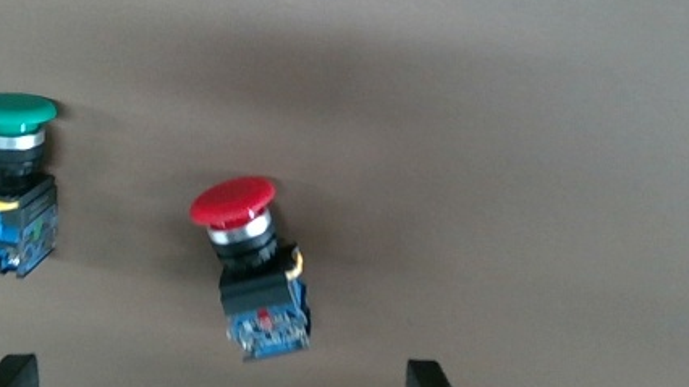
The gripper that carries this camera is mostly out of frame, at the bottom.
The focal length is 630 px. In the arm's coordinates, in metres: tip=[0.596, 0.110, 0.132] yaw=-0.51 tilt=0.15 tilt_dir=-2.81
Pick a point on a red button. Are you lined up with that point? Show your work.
Red button: pixel (235, 201)
Going straight down, the gripper lands at: (266, 227)
Error right in the picture ≈ -0.013 m
Error up in the picture ≈ 0.012 m
Picture right, in the arm's axes = (cos(yaw), sin(yaw)) = (cos(-0.51), sin(-0.51)) = (0.873, -0.488)
Picture up, in the arm's axes = (-sin(yaw), cos(yaw)) = (0.488, 0.873)
Move = error right * picture right + error up * picture up = -0.013 * (0.873, -0.488) + 0.012 * (0.488, 0.873) = (-0.005, 0.017) m
Goal = tip + move = (0.596, 0.110) + (-0.005, 0.017) = (0.591, 0.127) m
Distance to move = sqrt((-0.005)^2 + 0.017^2) = 0.018 m
Lined up (within 0.02 m)? 0.018 < 0.02, so yes
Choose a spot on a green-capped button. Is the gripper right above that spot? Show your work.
Green-capped button: pixel (0, 112)
Going straight down, the gripper lands at: (266, 227)
Error right in the picture ≈ -0.111 m
Error up in the picture ≈ 0.051 m
Picture right, in the arm's axes = (cos(yaw), sin(yaw)) = (cos(-0.51), sin(-0.51)) = (0.873, -0.488)
Picture up, in the arm's axes = (-sin(yaw), cos(yaw)) = (0.488, 0.873)
Move = error right * picture right + error up * picture up = -0.111 * (0.873, -0.488) + 0.051 * (0.488, 0.873) = (-0.072, 0.099) m
Goal = tip + move = (0.596, 0.110) + (-0.072, 0.099) = (0.524, 0.209) m
Distance to move = sqrt((-0.072)^2 + 0.099^2) = 0.122 m
Lined up (within 0.02 m)? 0.122 >= 0.02, so no
